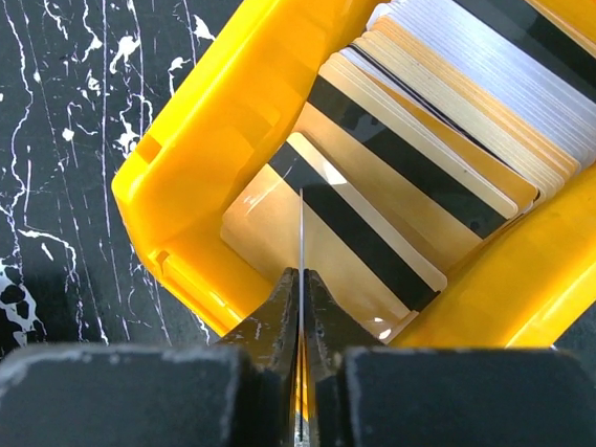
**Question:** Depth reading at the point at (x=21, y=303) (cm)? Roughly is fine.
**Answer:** Approximately 23cm.

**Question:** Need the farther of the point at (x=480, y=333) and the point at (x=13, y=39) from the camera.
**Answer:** The point at (x=13, y=39).

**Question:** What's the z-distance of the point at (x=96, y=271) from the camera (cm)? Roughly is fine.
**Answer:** Approximately 22cm.

